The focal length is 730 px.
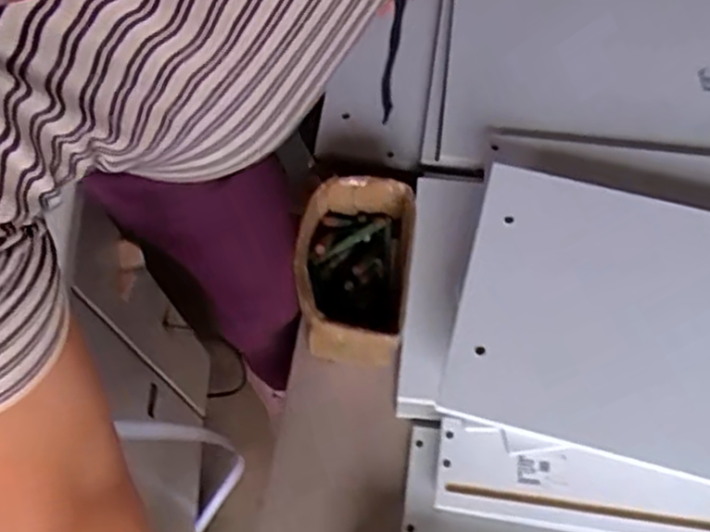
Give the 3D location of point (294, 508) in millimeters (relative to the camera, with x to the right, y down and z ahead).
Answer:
(-72, 288, 863)

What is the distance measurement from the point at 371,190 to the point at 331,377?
0.24 meters

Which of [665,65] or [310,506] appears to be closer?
[310,506]

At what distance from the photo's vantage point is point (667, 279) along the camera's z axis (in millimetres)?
811

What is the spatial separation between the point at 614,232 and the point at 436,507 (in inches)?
14.61

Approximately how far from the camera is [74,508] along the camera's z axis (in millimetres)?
399

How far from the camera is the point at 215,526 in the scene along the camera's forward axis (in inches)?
46.37

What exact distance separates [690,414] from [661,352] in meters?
0.07

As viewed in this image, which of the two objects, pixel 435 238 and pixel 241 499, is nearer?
pixel 435 238

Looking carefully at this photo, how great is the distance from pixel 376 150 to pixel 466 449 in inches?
16.03

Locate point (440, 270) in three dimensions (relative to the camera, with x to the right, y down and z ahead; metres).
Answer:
(0.104, 0.005, 0.878)

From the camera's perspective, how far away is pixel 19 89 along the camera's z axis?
0.810 ft

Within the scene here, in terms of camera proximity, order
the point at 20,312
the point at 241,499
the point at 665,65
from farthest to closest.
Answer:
the point at 241,499 > the point at 665,65 > the point at 20,312

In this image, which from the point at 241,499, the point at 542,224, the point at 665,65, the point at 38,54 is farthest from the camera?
the point at 241,499

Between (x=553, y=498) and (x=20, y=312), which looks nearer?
(x=20, y=312)

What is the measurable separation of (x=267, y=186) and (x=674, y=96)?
0.61 meters

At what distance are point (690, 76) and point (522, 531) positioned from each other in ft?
2.11

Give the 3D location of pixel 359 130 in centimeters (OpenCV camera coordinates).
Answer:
(0.6, -18.5, 99.0)

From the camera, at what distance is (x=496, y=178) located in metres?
0.84

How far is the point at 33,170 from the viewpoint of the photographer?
266mm

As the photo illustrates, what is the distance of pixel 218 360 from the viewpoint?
1.29 meters

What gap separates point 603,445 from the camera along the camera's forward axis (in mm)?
734

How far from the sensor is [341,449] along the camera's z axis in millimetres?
883
